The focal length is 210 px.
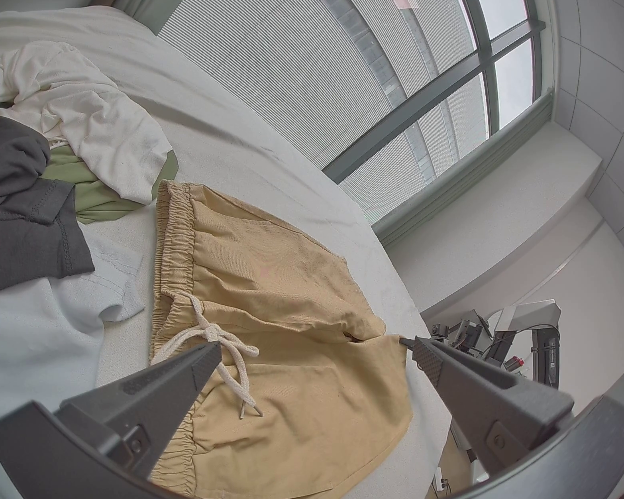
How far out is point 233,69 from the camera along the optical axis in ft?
2.532

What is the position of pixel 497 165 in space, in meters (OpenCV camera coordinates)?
(1.918, -0.847, 1.565)

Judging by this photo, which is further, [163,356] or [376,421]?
[376,421]

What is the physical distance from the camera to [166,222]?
186 mm

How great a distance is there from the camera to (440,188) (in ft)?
5.312

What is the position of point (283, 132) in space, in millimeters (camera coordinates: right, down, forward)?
(-172, -712, 1134)

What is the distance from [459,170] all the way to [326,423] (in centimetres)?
204.2

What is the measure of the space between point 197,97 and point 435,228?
6.993 ft

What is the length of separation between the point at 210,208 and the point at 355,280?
0.426 meters

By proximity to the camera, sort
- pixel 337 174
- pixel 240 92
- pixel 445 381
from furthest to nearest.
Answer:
pixel 337 174
pixel 240 92
pixel 445 381

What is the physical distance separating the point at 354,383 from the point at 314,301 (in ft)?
0.540

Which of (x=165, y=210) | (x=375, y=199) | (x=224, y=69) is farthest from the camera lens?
(x=375, y=199)

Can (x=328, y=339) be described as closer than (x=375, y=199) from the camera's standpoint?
Yes

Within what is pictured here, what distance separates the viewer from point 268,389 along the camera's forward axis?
0.190m

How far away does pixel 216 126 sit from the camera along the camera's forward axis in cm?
41.9

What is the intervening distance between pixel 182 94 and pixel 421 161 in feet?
5.629

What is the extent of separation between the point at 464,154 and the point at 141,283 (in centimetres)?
234.4

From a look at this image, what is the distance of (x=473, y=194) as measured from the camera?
169.8 centimetres

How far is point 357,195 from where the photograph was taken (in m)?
1.606

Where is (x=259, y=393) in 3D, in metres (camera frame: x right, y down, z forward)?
(-0.053, 0.144, 0.179)

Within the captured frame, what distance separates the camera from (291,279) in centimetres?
33.6

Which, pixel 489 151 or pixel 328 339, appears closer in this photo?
pixel 328 339

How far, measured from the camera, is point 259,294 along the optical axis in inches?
8.00
